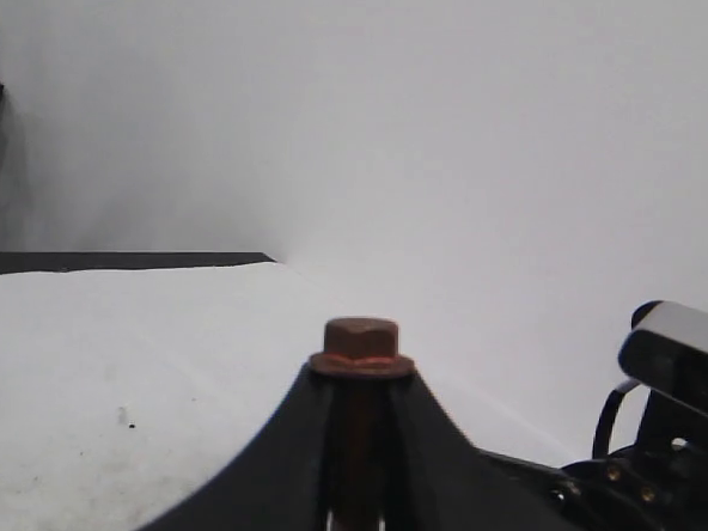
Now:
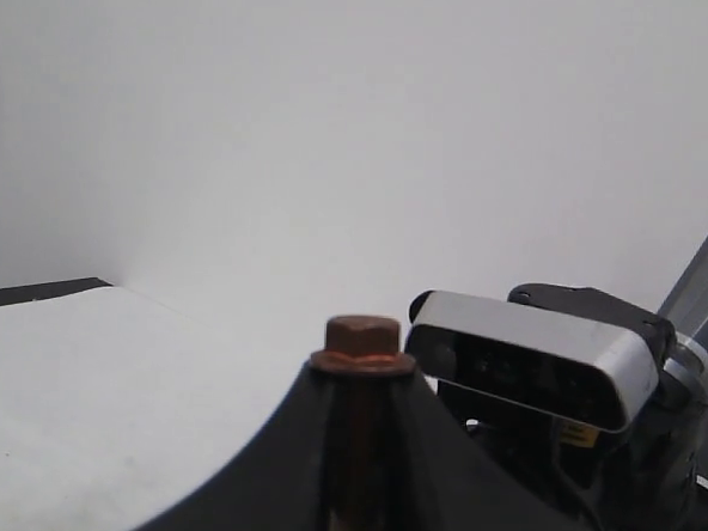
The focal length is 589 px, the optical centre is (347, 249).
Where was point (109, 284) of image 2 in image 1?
[272, 259]
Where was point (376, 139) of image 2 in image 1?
[553, 143]
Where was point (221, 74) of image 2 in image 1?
[400, 70]
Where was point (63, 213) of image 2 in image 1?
[239, 191]
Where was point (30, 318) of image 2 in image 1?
[208, 282]
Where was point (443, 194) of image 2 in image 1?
[622, 207]
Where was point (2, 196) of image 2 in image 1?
[189, 171]
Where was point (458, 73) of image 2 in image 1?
[657, 80]
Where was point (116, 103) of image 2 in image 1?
[298, 92]
